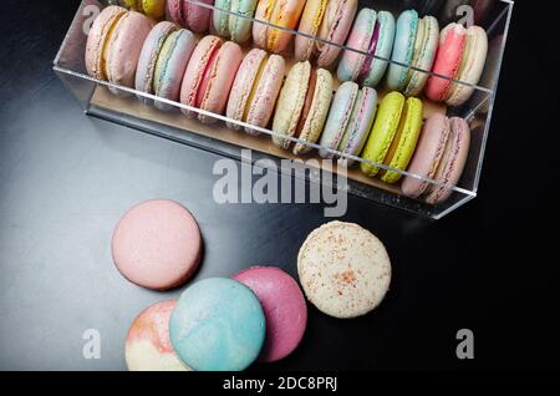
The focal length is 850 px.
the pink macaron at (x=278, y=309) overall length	4.3 cm
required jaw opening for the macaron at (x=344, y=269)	4.5 cm
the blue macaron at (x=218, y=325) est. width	4.4 cm
